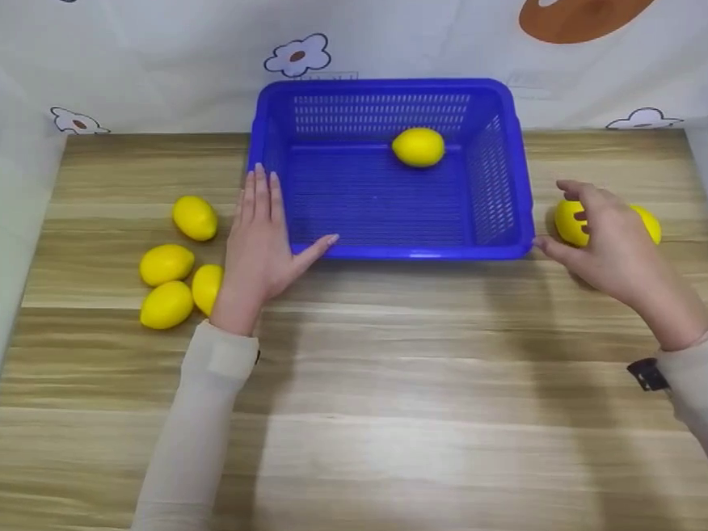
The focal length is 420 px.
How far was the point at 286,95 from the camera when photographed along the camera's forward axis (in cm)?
60.5

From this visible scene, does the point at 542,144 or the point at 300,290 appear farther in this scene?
the point at 542,144

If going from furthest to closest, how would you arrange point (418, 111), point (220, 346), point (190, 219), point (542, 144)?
point (542, 144) → point (418, 111) → point (190, 219) → point (220, 346)

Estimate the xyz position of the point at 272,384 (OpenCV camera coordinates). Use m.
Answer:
(-0.108, 0.157, 0.548)

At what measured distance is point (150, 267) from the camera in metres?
0.550

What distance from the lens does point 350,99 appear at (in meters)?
0.626

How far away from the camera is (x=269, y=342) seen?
0.568 m

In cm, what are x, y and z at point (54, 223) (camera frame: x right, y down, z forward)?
(-47.0, -6.7, 61.0)

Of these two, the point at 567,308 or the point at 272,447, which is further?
the point at 567,308

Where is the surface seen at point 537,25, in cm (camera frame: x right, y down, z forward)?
(20.8, -27.4, 51.6)

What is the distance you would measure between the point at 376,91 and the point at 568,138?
1.067 feet

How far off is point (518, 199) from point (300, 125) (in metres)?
0.329

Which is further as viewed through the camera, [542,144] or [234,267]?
[542,144]

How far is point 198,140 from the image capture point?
680 mm

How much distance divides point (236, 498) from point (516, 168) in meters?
0.534

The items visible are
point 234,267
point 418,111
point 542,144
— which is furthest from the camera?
point 542,144

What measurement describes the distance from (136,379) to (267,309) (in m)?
0.198

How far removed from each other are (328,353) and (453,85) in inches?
15.91

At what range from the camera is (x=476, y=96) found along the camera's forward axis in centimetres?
62.0

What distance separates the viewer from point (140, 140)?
67.1 centimetres

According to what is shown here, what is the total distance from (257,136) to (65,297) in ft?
1.199

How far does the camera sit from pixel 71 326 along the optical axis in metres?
0.554

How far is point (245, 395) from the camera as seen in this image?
54.3 cm
